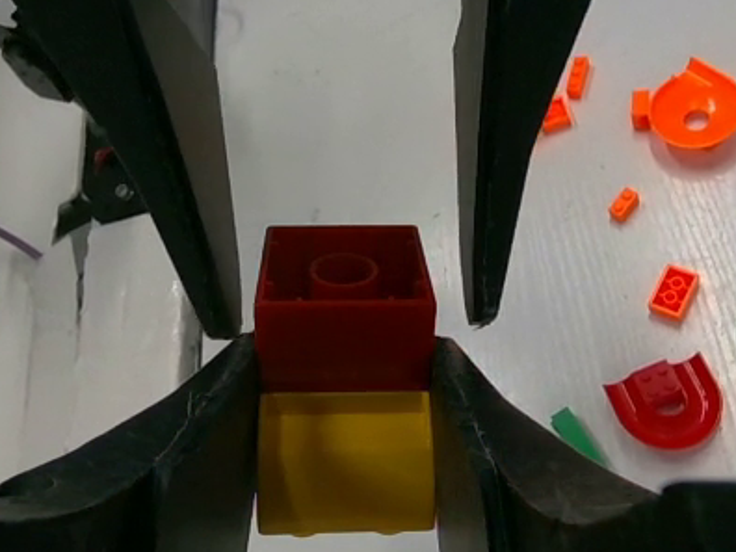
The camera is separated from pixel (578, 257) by 39cm.
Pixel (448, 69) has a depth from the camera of 48cm.
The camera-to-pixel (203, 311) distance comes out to 14cm.
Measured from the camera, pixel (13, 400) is 53cm away.
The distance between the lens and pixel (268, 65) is 55cm.
